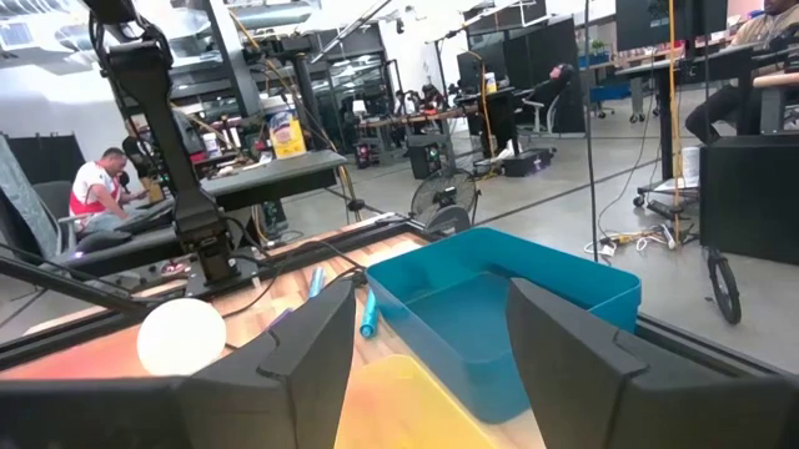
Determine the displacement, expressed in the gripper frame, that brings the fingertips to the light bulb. left 16.3 cm, down 11.3 cm, forward 14.6 cm
